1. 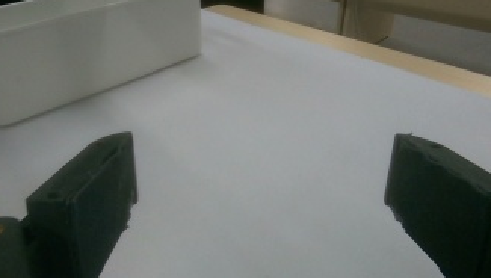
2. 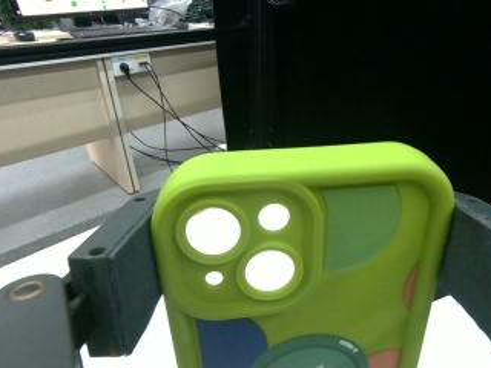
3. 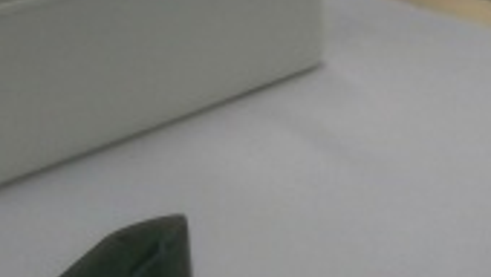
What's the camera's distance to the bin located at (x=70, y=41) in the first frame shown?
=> Close to 323 mm.
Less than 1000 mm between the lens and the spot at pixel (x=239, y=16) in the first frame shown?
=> Yes
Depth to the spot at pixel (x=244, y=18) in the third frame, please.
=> It's roughly 412 mm from the lens.
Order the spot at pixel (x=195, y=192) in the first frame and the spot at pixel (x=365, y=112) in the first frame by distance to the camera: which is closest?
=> It looks like the spot at pixel (x=195, y=192) in the first frame is nearer.
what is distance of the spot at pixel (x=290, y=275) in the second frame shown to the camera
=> Roughly 84 mm.
